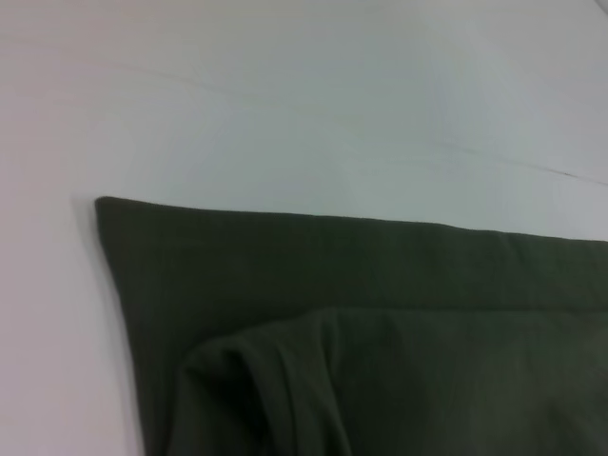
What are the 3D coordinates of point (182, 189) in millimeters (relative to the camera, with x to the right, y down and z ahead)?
(-54, -17, 257)

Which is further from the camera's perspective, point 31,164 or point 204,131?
point 204,131

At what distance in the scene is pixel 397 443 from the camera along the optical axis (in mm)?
232

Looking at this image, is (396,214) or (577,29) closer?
(396,214)

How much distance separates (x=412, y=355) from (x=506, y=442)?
2.23 inches

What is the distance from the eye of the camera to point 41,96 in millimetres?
251

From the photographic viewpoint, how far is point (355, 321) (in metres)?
0.256

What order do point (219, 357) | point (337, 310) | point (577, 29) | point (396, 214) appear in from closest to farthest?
1. point (219, 357)
2. point (337, 310)
3. point (396, 214)
4. point (577, 29)

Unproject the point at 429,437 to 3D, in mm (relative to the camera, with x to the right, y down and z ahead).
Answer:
(52, 86, 241)

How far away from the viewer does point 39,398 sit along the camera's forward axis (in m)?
0.179

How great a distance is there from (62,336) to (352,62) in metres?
0.286

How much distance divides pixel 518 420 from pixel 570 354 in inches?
2.74

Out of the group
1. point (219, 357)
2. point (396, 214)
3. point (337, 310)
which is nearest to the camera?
point (219, 357)

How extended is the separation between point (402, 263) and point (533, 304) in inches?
3.57

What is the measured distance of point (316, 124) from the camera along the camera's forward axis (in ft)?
1.113

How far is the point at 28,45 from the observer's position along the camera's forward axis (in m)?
0.265

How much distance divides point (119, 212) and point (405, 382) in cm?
14.0

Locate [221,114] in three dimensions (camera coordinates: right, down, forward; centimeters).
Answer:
(-4.3, -5.9, 30.2)

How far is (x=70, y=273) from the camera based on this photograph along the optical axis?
0.209m

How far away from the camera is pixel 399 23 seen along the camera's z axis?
49.0 centimetres

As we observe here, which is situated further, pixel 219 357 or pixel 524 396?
pixel 524 396

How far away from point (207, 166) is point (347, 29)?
0.701 ft

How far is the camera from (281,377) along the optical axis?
0.216m
